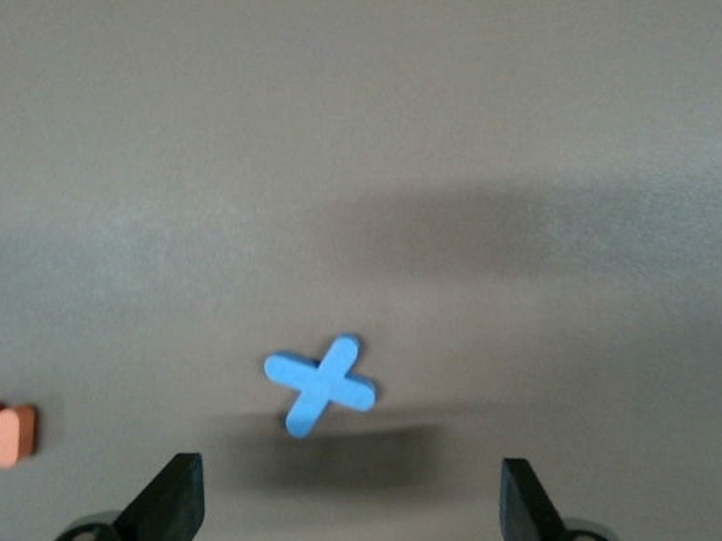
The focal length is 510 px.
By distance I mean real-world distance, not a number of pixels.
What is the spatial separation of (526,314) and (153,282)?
13.0 centimetres

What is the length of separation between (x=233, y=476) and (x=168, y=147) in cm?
11.8

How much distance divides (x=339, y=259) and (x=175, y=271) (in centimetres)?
5.7

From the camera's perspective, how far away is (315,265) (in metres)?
0.176

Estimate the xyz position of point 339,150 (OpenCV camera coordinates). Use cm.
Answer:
(-0.7, -4.0, 17.4)

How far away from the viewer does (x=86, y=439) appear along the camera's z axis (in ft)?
0.603

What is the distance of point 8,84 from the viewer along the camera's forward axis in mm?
178

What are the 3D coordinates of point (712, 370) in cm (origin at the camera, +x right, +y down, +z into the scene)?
(12.5, 3.6, 17.2)

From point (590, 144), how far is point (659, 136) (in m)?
0.024

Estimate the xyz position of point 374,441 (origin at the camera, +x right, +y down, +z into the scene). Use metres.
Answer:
(0.005, 0.061, 0.179)

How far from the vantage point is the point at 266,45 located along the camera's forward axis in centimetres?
17.3

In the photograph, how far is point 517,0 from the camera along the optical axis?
168 millimetres

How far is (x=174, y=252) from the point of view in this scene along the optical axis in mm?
179

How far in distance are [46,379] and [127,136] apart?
0.091m

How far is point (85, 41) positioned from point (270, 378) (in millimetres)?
129

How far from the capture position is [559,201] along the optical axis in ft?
0.562

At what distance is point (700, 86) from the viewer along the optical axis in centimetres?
16.7

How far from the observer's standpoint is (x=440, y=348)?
176 millimetres
